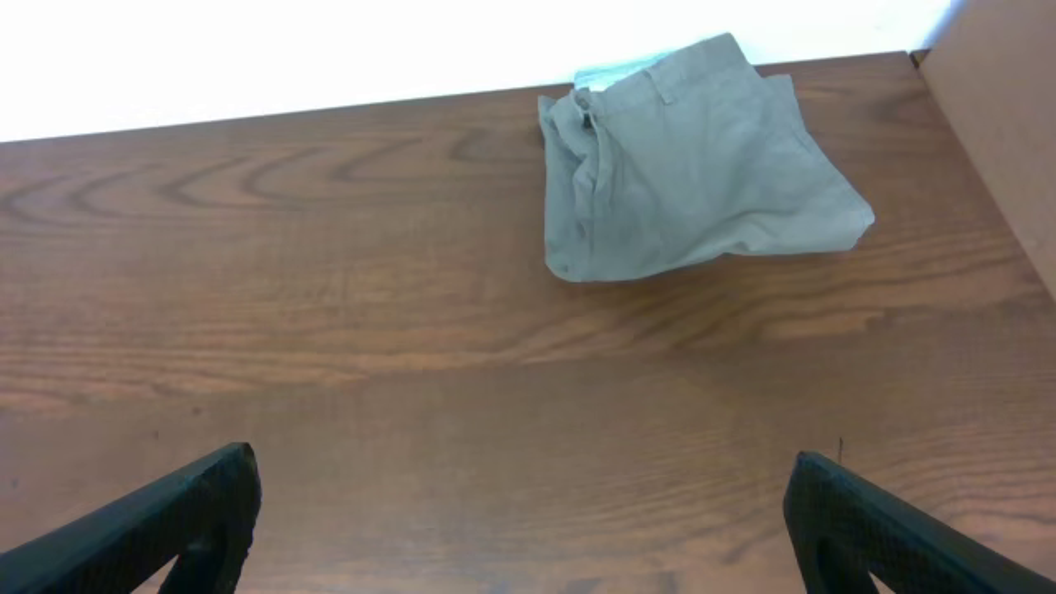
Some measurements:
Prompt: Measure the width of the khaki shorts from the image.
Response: 0.274 metres

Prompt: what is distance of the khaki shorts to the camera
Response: 0.538 metres

